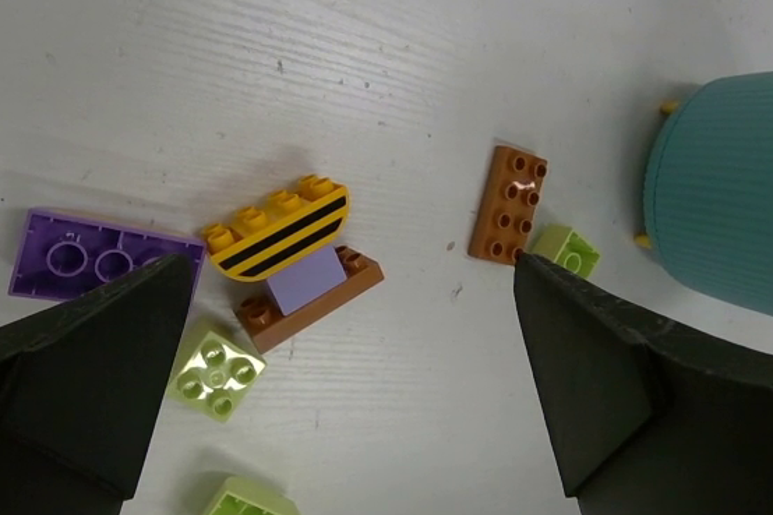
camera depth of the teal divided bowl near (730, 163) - 28.5 centimeters
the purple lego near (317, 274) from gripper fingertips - 8.4 centimeters
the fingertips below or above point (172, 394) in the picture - above
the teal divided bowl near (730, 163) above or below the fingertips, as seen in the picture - above
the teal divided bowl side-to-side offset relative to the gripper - 19.7 centimeters right
